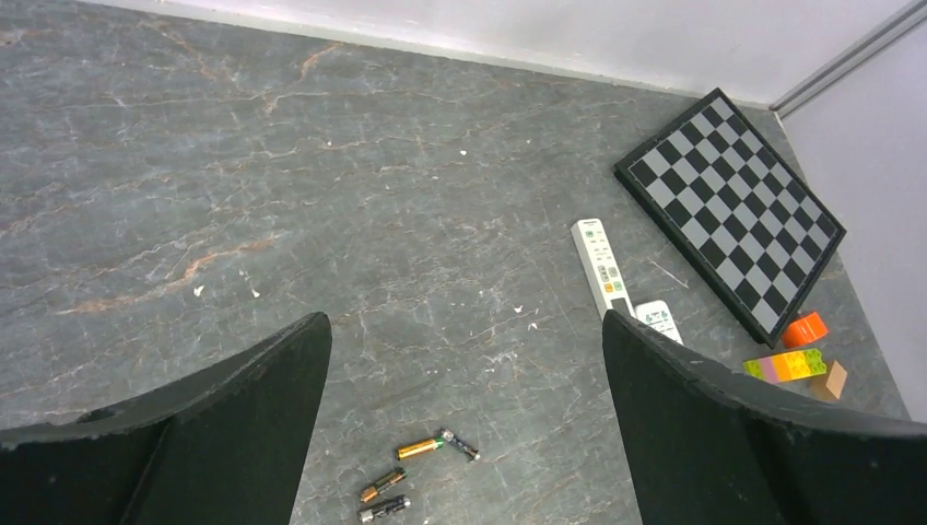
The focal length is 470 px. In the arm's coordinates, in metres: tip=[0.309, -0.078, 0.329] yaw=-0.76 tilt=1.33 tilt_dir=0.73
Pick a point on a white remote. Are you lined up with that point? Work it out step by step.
White remote: pixel (609, 292)
Where the gripper would land, going straight down: (353, 427)
Gap right in the image ≈ 0.274 m
Gap up in the image ≈ 0.154 m
Image right, in the arm's axes = (cos(yaw), sin(yaw)) = (cos(-0.76), sin(-0.76)) = (0.725, -0.689)
Image up, in the arm's axes = (-sin(yaw), cos(yaw)) = (0.689, 0.725)
Move = gap right · image right + gap up · image up = 0.274 · (0.725, -0.689) + 0.154 · (0.689, 0.725) = (0.305, -0.077) m
Target = tip + move = (0.309, -0.078) + (0.305, -0.077) = (0.614, -0.155) m
Length of the move = √(0.305² + (-0.077)²) = 0.315 m
Lined up (within 0.02 m)? 0.315 ≥ 0.02, so no
